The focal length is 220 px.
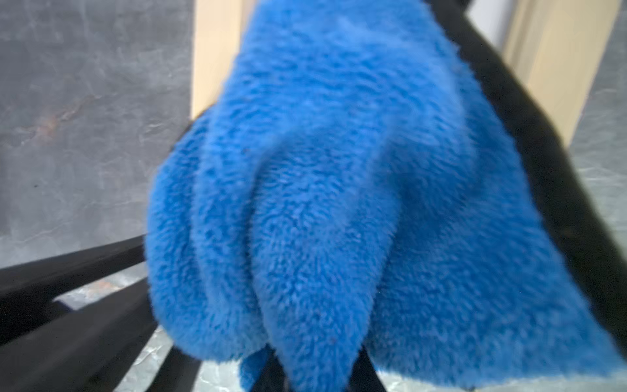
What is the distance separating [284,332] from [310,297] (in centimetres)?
1.2

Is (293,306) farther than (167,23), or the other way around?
(167,23)

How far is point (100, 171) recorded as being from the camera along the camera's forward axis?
0.129 meters

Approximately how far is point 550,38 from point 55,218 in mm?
266

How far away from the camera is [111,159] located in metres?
0.127

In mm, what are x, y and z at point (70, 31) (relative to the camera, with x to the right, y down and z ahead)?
(-129, -81, 117)

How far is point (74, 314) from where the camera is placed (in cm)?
6.7

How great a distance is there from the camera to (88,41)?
0.382ft

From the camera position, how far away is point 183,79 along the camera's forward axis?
0.369 ft

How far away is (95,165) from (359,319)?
0.164 metres

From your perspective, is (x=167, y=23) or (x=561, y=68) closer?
(x=561, y=68)

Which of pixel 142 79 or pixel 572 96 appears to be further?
pixel 142 79

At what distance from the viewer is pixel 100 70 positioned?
11.9 cm

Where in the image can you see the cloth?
(339, 186)

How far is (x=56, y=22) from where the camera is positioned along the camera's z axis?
0.117 meters

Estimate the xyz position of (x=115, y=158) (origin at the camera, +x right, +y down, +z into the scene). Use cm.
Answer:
(-11.3, -1.9, 12.6)

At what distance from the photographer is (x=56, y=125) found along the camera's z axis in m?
0.129
